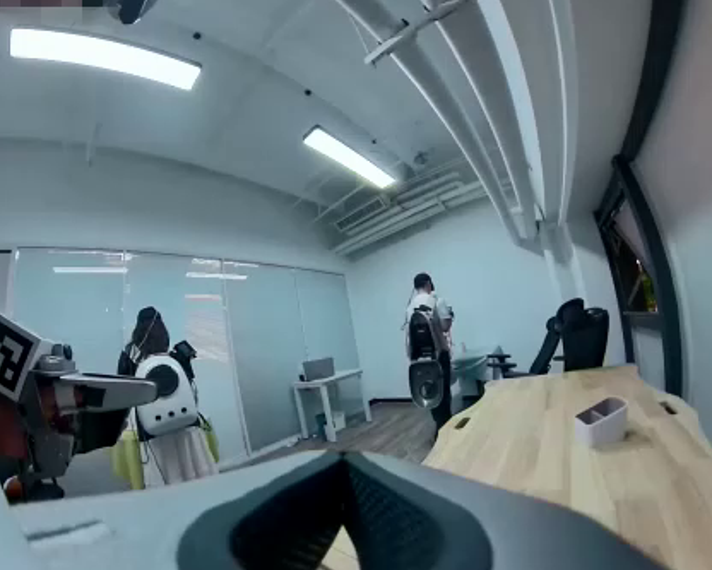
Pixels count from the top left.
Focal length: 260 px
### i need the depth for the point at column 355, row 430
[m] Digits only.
3.022

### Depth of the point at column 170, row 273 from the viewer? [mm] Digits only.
2488

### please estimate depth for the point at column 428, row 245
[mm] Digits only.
3957

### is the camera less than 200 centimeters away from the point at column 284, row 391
No

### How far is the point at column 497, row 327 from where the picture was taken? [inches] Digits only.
126.0

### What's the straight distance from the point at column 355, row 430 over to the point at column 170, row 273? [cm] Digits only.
295.7

